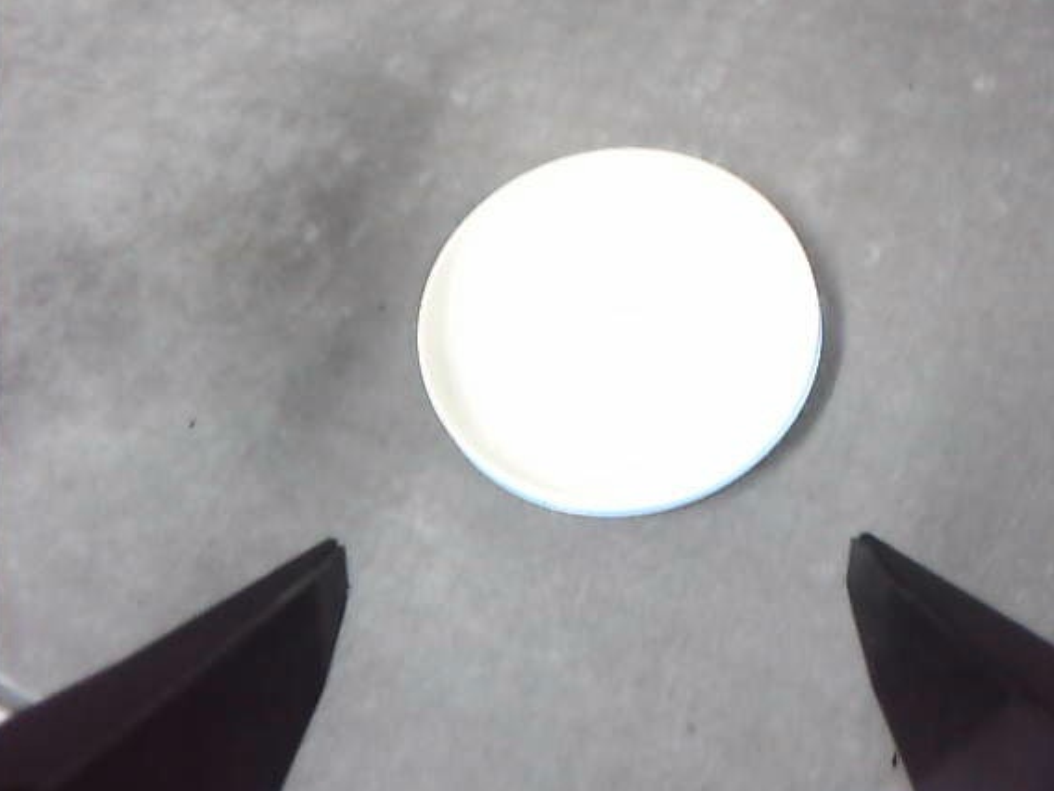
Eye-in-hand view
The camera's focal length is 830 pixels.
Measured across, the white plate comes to 8 inches.
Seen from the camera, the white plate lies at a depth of 18 inches.
